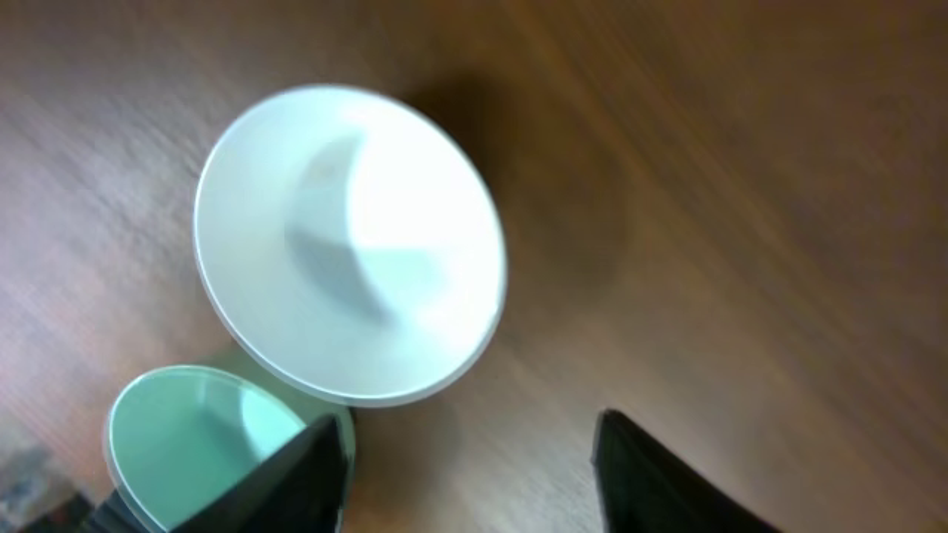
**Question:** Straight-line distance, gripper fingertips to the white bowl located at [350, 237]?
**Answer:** 5.7 in

